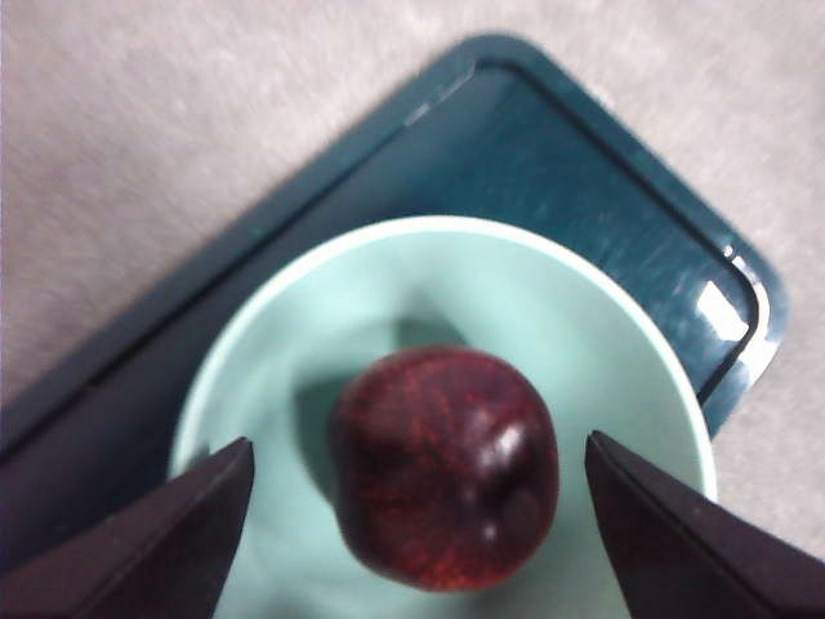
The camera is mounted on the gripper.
| the plum seen at (x=446, y=468) fingertip range | 0.6 cm |
